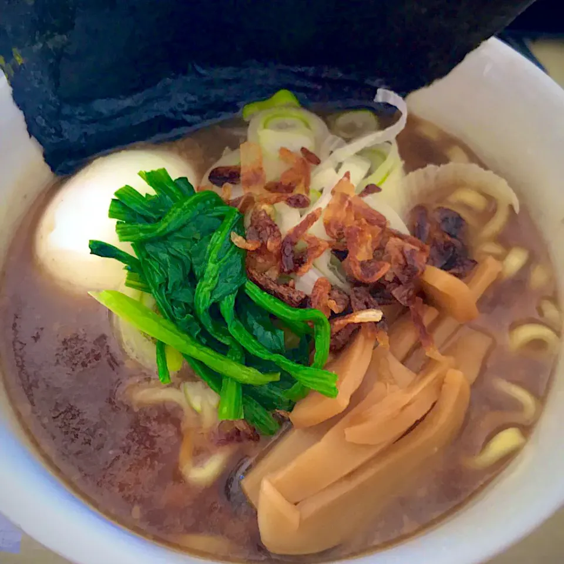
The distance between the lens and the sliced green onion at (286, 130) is 0.29 meters.
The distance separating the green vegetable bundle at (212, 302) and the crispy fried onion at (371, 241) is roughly 0.05 meters.
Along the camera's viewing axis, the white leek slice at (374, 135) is 0.29 meters out.
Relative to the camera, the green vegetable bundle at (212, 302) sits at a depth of 0.26 meters.
